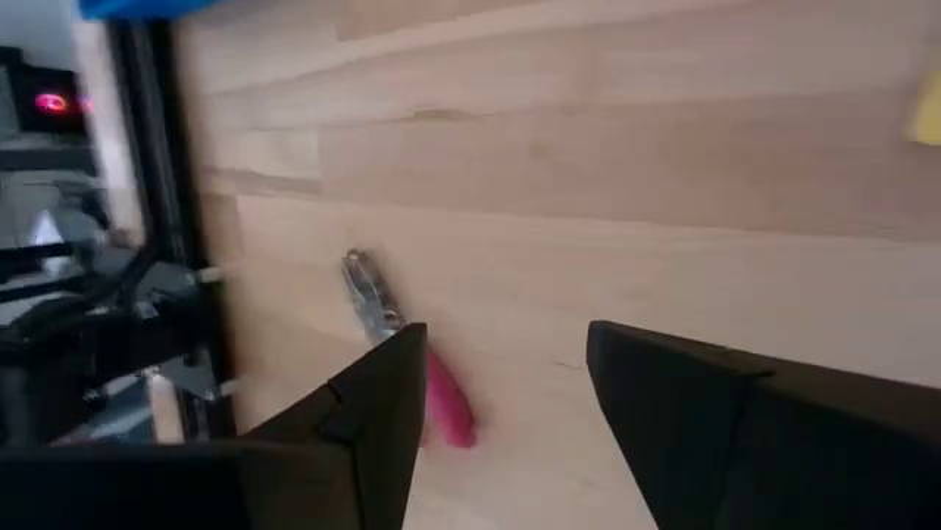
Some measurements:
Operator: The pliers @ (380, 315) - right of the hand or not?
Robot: No
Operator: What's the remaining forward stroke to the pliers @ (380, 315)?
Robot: Something like 166 mm.
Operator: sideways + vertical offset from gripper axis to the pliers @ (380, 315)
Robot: It's 66 mm left and 76 mm down.
